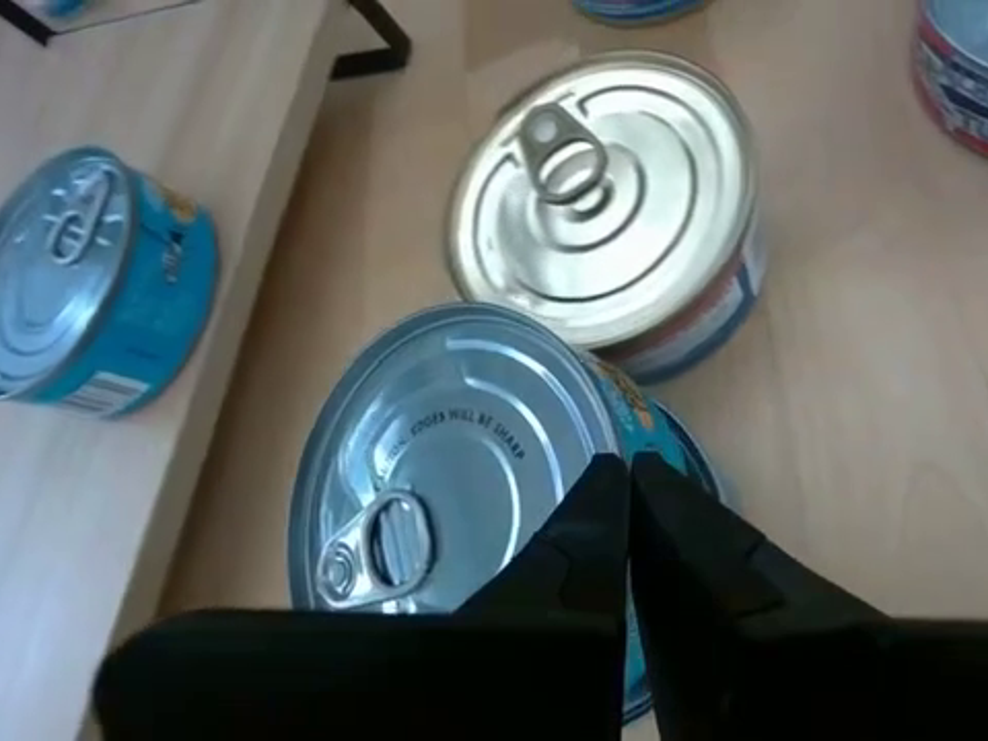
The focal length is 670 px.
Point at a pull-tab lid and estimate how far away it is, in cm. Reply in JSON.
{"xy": [46, 264], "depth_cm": 21.0}
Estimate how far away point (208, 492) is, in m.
0.247
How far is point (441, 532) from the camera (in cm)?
12.3
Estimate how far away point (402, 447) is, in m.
0.131
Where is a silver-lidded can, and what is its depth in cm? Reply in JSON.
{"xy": [91, 274], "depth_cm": 19.8}
